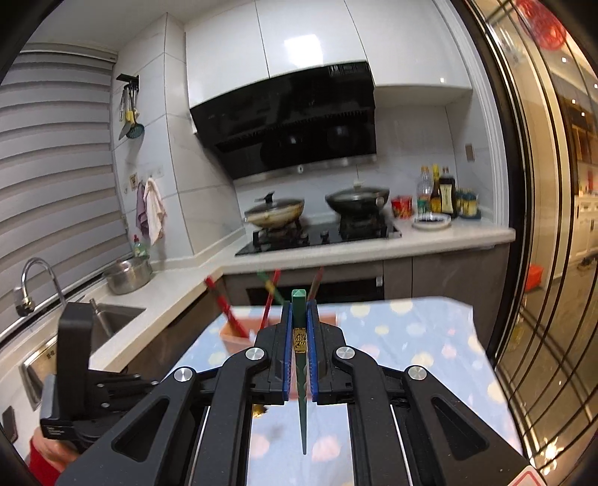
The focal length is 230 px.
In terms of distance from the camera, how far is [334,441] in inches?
10.12

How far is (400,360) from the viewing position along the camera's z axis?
39.0 centimetres

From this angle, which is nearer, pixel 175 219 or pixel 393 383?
pixel 393 383

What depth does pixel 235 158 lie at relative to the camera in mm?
1263

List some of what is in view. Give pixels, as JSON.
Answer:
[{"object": "green chopstick", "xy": [301, 374]}]

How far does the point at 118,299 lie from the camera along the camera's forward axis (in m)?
0.770

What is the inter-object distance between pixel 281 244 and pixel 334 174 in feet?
1.862

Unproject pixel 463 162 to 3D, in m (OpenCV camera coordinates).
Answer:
(0.953, -0.520, 1.041)

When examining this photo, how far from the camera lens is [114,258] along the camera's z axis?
953mm

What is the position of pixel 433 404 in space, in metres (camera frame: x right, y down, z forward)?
(0.042, 0.048, 0.052)

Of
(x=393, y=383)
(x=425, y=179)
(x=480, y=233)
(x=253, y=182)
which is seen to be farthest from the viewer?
(x=253, y=182)

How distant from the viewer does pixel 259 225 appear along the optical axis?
1134 mm

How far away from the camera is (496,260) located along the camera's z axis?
74.9 cm

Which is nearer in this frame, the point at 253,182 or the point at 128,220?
the point at 128,220

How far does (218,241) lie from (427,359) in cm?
112.9

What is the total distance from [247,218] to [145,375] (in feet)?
2.749

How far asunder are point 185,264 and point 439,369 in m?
1.078

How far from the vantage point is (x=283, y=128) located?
1.063 meters
